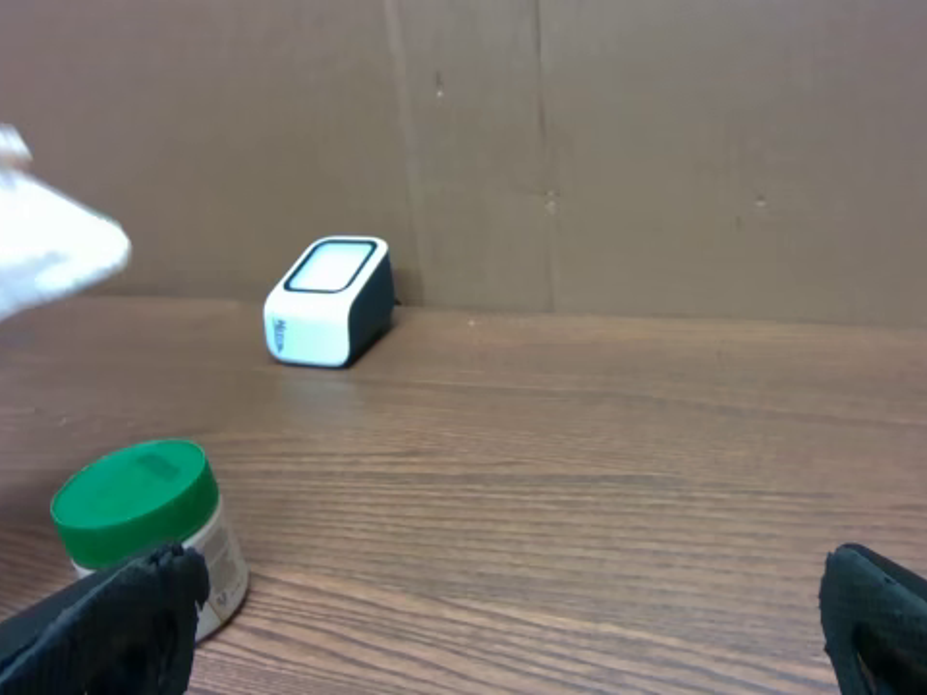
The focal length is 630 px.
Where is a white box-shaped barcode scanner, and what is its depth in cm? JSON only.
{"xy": [329, 305], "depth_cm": 55.3}
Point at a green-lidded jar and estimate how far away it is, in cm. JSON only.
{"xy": [136, 502], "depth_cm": 27.8}
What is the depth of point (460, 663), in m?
0.290
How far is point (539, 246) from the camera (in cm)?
63.2
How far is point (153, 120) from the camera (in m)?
0.699
